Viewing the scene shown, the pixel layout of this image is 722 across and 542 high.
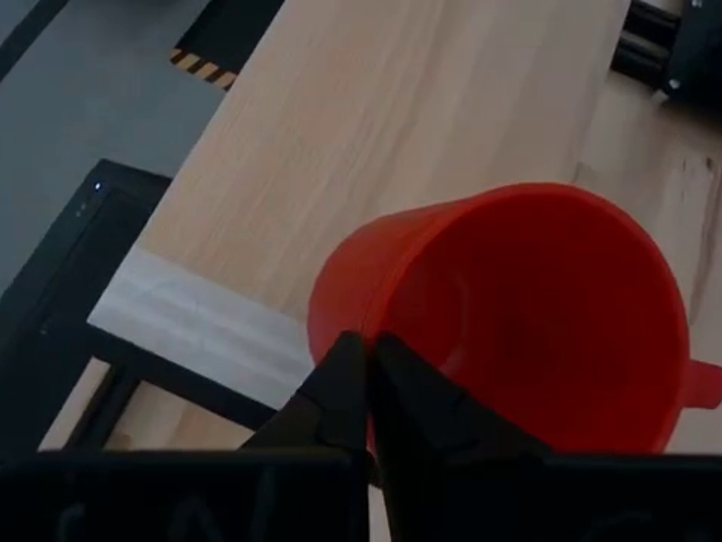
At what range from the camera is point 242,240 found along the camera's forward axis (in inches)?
9.47

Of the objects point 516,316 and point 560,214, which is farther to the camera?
point 516,316

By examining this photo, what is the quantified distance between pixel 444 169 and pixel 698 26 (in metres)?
0.380

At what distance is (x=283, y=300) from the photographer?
23.6 cm

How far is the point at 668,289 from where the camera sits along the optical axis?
0.129 m

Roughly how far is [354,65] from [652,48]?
37.1 centimetres

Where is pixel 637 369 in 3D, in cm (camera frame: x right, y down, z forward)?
(7.6, 2.7, 13.8)

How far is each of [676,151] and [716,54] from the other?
8.8 cm

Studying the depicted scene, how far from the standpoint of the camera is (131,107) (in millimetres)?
1332

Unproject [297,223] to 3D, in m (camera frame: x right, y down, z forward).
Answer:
(-0.033, -0.024, 0.247)

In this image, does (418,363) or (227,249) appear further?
(227,249)

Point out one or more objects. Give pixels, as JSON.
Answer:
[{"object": "handle", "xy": [700, 384]}]

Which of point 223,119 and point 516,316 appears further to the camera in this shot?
point 223,119

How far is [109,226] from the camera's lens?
2.429ft

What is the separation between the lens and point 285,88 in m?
0.267

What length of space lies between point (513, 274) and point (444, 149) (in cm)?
12.4

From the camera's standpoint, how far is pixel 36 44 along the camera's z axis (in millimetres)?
1342

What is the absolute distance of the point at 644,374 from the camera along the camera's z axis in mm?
136
